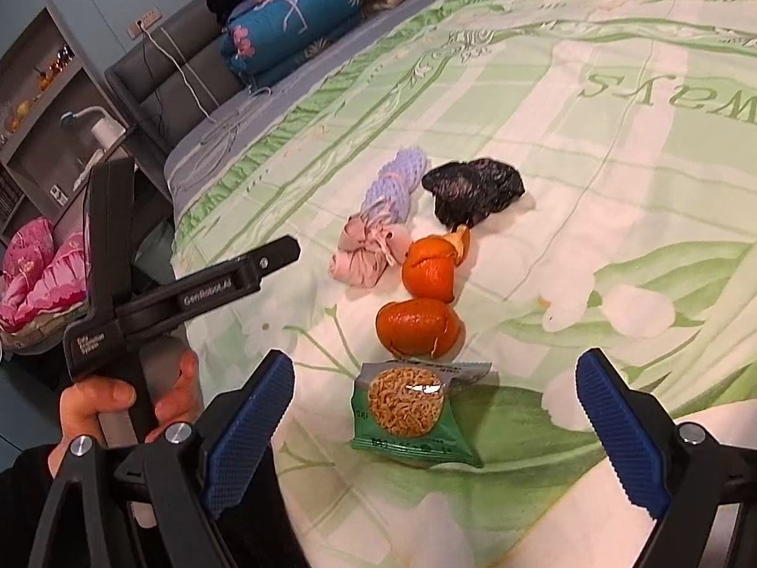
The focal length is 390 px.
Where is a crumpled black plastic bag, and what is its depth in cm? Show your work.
Location: (473, 189)
Edges: (434, 206), (516, 170)
Size in the image = √((516 − 434)² + (206 − 170)²) = 90 px
Actual size ≈ 8.0 cm
Distance from the camera = focal length × actual size ÷ size in the image = 390 × 8.0 ÷ 90 = 34.7 cm
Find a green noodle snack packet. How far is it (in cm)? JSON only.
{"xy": [417, 413], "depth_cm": 20.3}
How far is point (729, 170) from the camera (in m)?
0.25
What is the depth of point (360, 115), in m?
0.68
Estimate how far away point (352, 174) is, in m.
0.53
